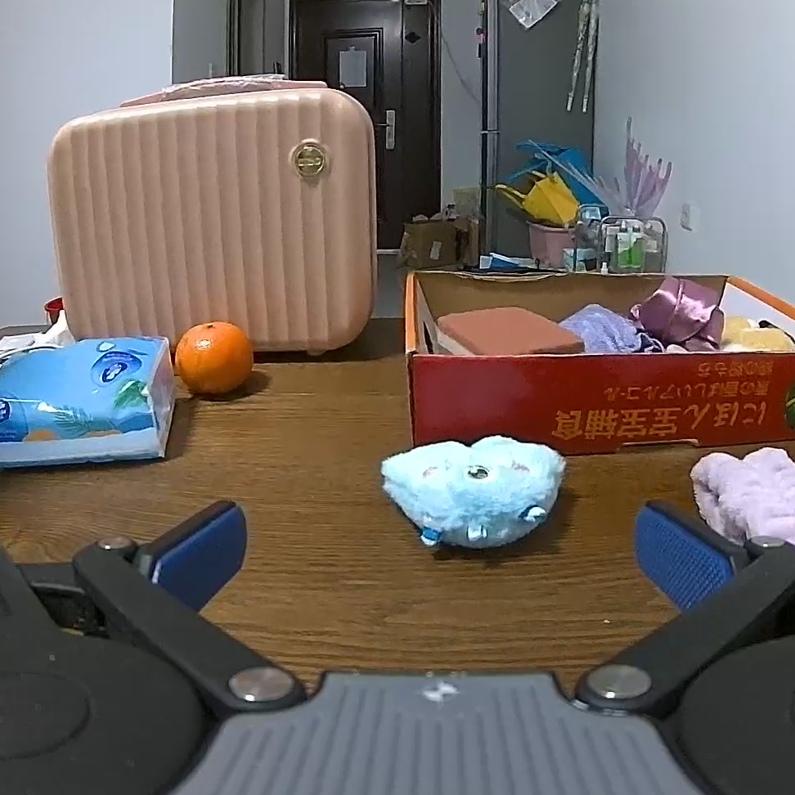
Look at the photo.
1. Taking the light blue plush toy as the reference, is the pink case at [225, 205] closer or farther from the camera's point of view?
farther
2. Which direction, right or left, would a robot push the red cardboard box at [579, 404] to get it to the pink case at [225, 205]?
left
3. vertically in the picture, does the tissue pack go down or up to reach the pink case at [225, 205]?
up
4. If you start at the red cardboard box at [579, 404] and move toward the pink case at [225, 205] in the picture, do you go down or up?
up
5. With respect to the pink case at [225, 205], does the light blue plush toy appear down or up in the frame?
down
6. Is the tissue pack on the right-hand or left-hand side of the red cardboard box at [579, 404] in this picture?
left
